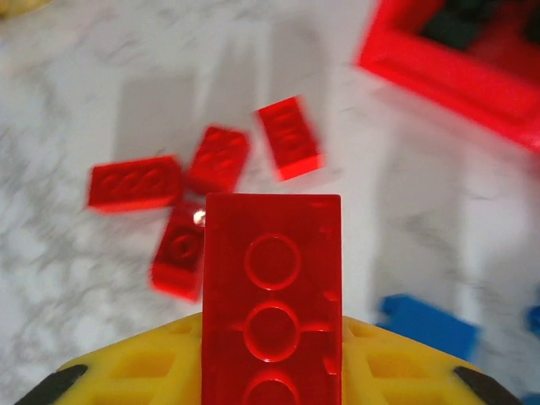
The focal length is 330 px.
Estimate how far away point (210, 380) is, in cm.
6.2
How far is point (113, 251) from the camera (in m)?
0.236
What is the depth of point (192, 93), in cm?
26.7
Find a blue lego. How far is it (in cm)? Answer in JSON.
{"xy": [411, 318], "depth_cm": 16.1}
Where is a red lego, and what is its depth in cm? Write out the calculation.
Location: (271, 349)
Endpoints: (203, 299), (341, 299)
Size in the image = 341 - 203 = 138 px
Physical size ~ 2.8 cm
Depth = focal length * physical size / size in the image = 330 * 2.8 / 138 = 6.7 cm
